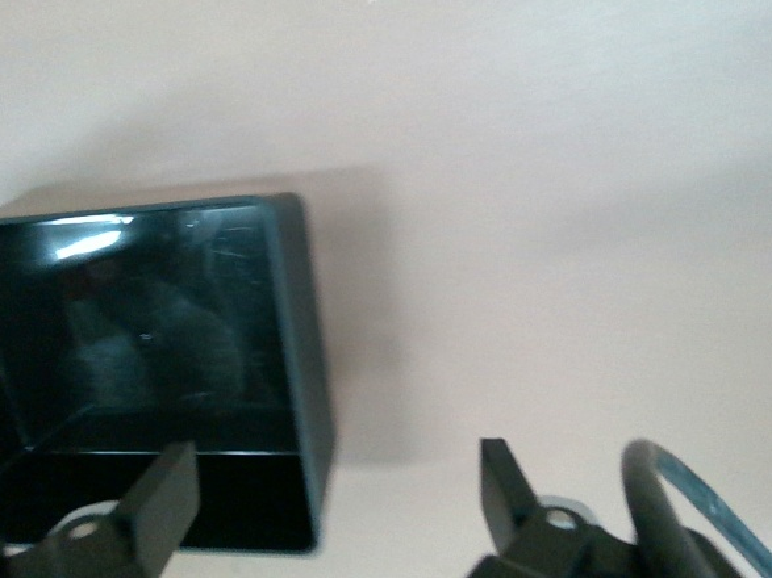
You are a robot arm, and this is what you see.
The sideways correction needed to align the end effector with the box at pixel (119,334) is 191 millimetres left.
Counting only the direction the gripper points, the box is ahead of the jaw tips by 245 millimetres.
